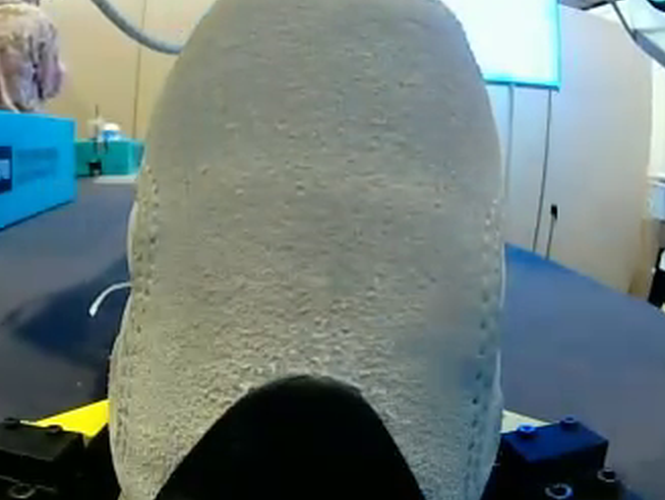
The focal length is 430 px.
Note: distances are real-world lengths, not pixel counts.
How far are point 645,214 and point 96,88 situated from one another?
11.568 feet

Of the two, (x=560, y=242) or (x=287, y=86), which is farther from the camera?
(x=560, y=242)

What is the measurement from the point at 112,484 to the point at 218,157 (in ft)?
0.27

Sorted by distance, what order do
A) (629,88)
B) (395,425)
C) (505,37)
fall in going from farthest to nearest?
(629,88)
(505,37)
(395,425)

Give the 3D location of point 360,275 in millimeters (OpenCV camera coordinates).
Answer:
(5, 4, 70)

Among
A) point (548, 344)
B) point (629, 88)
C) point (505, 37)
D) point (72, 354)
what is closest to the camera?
point (72, 354)

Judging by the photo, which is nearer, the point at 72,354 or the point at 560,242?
the point at 72,354

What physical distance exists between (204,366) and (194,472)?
1.8cm

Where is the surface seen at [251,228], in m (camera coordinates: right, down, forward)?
(-0.013, -0.003, 0.070)

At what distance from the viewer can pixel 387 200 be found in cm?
7.2

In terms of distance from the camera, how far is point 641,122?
2144 millimetres

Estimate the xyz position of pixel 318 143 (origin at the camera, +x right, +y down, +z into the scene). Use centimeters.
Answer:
(-0.2, -1.8, 7.2)

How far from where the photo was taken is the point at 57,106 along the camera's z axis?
2.09 metres

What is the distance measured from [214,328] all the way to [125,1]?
8.911ft

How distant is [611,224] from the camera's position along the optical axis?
2.32 metres

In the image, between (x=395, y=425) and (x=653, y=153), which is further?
(x=653, y=153)

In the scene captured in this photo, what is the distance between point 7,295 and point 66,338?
85mm

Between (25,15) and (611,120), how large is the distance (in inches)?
115.90

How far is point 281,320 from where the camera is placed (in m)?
0.07

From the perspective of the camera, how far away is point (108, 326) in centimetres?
21.5

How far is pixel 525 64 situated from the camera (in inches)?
55.40

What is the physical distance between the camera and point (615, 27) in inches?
78.43

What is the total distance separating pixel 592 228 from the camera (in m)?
2.33
